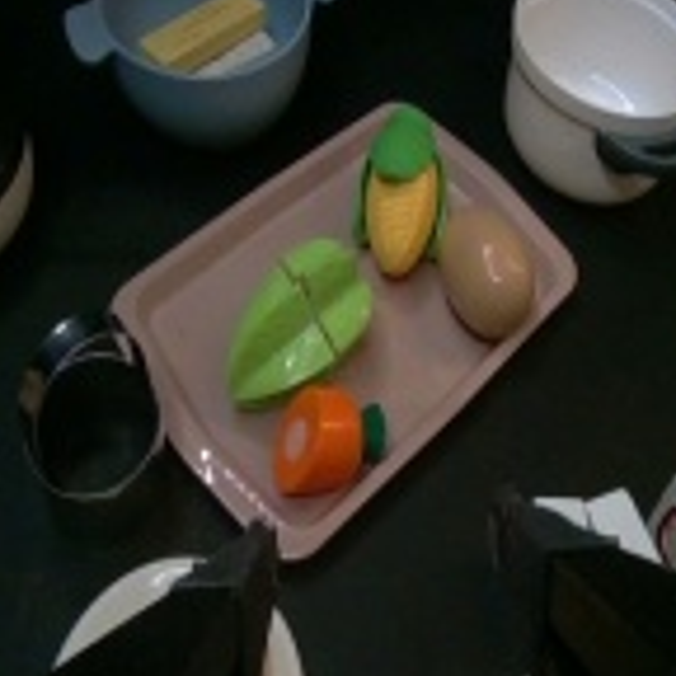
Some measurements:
What depth would a depth sensor at the camera report for the surface at 453,495 (mm)? approx. 368 mm
Order the surface at 438,387 and the surface at 481,119 by distance to the camera: which is closest? the surface at 438,387
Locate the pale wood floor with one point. not found
Find the pink tray. Give the pixel, then the depth in mm. 424,382, 403 mm
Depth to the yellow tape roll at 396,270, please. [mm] not visible
